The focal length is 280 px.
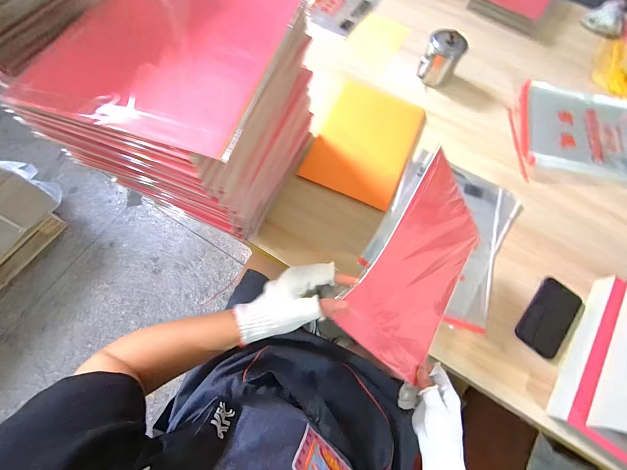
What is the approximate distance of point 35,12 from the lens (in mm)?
376

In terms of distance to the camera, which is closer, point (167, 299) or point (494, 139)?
point (494, 139)

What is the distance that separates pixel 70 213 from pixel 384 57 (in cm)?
153.9

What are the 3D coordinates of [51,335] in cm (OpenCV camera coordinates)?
(-111.0, 42.7, 118.8)

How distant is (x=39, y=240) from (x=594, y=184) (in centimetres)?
200.3

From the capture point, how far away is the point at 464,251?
48.2 cm

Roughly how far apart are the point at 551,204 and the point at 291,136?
59.6cm

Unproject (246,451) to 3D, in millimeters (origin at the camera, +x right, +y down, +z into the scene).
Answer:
(-59, 191, 247)

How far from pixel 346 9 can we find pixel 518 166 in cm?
66.1

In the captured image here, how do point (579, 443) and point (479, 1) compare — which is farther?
point (479, 1)

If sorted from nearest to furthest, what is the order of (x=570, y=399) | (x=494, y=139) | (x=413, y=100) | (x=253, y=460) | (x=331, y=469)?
1. (x=253, y=460)
2. (x=331, y=469)
3. (x=570, y=399)
4. (x=494, y=139)
5. (x=413, y=100)

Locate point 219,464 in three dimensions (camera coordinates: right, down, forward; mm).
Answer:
(-74, 182, 222)

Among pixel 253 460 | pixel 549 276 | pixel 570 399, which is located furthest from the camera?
pixel 549 276

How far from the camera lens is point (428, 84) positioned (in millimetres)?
738

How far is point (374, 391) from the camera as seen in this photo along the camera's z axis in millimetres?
548

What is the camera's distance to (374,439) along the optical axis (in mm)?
488

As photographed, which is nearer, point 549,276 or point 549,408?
point 549,408

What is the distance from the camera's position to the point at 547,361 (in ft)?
1.696

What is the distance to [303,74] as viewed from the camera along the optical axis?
1.506 feet

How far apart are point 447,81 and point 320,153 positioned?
0.406m

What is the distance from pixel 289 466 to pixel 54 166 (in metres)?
1.789

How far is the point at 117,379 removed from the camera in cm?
25.2

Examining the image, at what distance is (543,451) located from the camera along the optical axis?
3.860 feet
